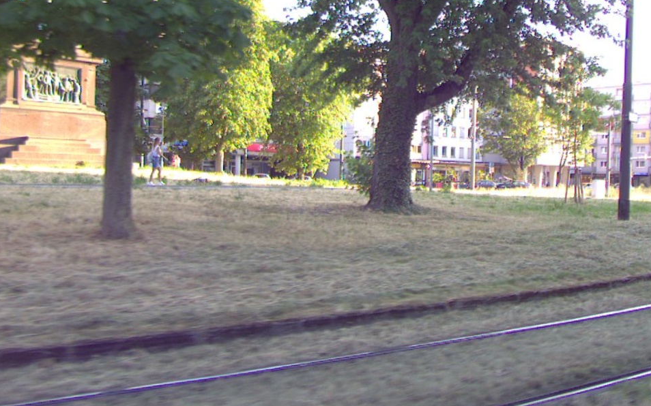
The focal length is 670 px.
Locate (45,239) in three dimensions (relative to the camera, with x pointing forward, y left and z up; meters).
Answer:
(8.84, 3.67, -0.46)

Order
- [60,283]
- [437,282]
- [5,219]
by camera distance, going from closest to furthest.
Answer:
1. [60,283]
2. [437,282]
3. [5,219]

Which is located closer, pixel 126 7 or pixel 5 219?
pixel 126 7

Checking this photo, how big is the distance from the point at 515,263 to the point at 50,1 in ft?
22.8

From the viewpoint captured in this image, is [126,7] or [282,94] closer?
[126,7]

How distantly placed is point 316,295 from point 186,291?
1294 millimetres

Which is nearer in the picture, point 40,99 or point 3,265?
point 3,265

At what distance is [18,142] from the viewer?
3023cm

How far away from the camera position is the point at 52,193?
14.9 m

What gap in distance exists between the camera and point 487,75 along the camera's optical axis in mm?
14880

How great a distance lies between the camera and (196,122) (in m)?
53.7

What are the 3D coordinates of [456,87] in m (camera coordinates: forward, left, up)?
(18.31, -3.61, 3.05)

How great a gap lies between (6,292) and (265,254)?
3257mm

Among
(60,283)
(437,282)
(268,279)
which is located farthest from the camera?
(437,282)

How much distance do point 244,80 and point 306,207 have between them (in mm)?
34904

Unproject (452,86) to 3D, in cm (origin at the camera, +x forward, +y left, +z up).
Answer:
(1705, -324, 287)

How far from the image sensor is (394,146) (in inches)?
650

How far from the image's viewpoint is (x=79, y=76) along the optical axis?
33.2 m

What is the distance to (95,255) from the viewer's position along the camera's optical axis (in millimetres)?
7968

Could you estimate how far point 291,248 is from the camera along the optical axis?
898 centimetres

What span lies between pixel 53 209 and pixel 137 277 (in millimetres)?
6038

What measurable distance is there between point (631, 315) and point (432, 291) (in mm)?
2069

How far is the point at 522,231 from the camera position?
39.9ft
